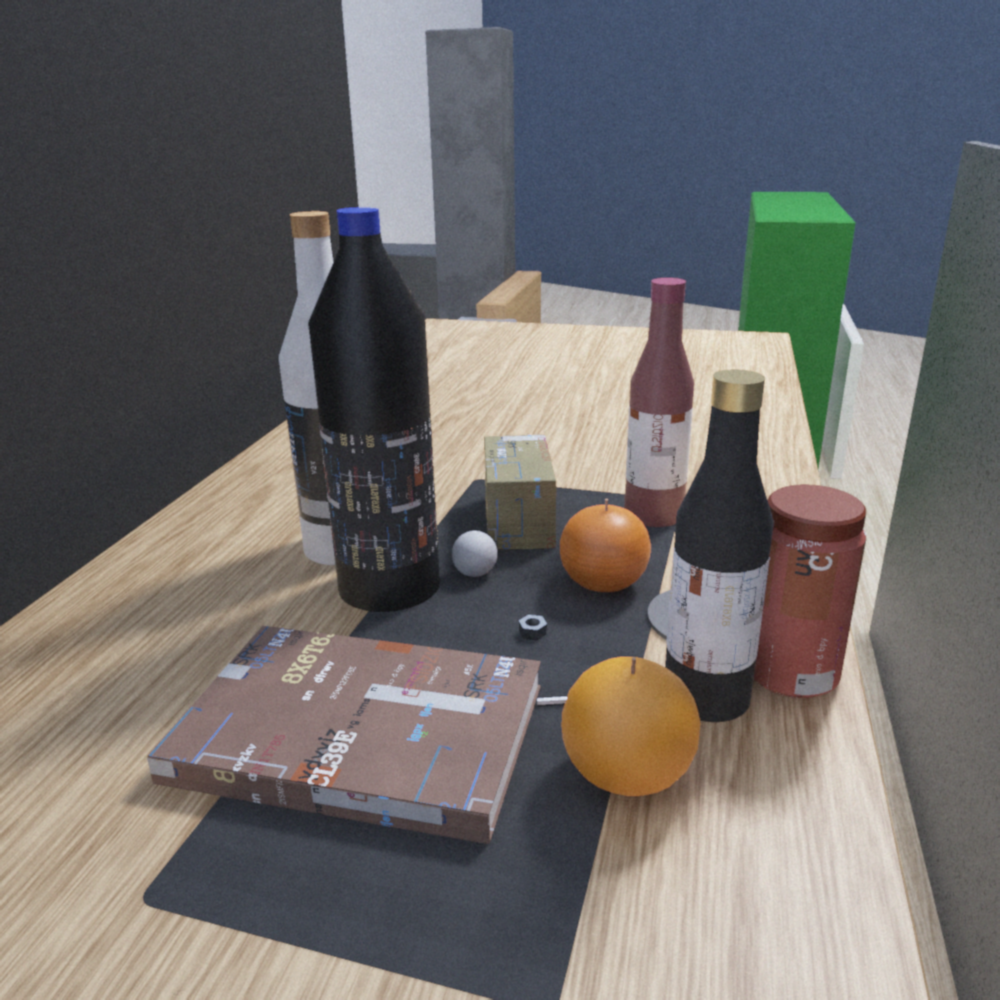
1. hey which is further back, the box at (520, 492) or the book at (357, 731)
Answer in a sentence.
The box is deeper.
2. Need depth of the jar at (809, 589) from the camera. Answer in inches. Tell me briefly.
Around 21.9 inches.
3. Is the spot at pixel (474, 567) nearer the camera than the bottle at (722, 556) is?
Nope
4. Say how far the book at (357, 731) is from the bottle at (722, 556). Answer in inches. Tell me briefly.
About 9.9 inches.
